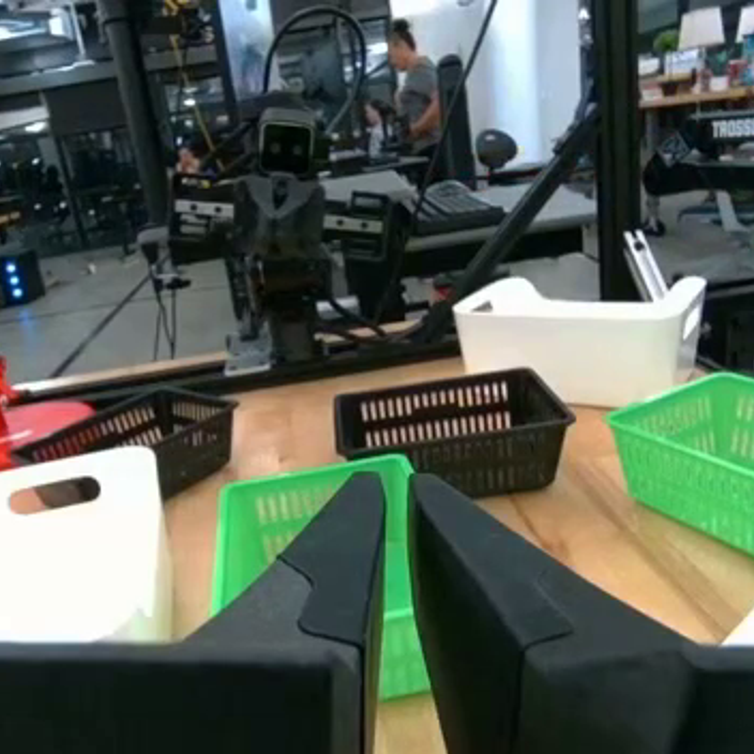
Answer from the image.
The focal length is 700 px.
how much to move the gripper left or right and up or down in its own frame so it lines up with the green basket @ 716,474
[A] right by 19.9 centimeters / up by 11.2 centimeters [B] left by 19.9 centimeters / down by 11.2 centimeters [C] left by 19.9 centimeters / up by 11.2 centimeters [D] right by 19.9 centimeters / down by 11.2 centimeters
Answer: D
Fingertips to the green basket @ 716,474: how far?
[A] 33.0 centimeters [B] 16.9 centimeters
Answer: A
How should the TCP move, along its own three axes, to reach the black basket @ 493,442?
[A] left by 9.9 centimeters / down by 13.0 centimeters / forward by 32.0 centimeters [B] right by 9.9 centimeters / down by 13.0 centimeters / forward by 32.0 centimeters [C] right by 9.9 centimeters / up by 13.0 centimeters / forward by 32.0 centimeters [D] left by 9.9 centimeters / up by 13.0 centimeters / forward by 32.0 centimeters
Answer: B
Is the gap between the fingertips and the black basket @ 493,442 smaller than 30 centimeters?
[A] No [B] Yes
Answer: A
